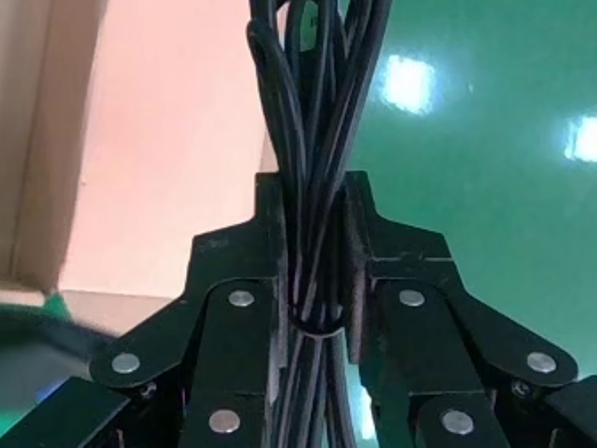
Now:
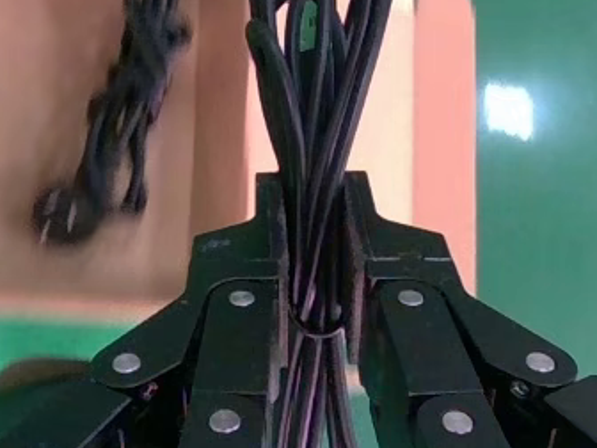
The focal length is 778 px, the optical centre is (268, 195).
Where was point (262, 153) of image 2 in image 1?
[98, 138]
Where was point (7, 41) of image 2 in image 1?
out of view
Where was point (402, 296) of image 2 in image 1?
on the gripper
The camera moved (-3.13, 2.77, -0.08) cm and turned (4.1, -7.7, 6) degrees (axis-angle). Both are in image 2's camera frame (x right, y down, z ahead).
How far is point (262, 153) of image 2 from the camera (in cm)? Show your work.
Same point in image 1: (98, 138)
Lens distortion: small
Without the rotation = (98, 138) rotated by (-4.1, 7.7, -6) degrees = (203, 207)
Disparity in x = 203 − 262 = -59 px
Pixels from centre = 203 − 268 = -65 px
Depth = (focal length × move right − pixels from centre × move ahead) ÷ disparity = (778 × (-3.13) − (-65) × (-0.08)) ÷ (-59) = (-2435.14 − 5.2) ÷ (-59) = -2440.34 ÷ (-59) = 41.4 cm
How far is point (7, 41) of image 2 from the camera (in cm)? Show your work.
Same point in image 1: out of view, so can't triangulate
Depth by eye ≈ 40.1 cm
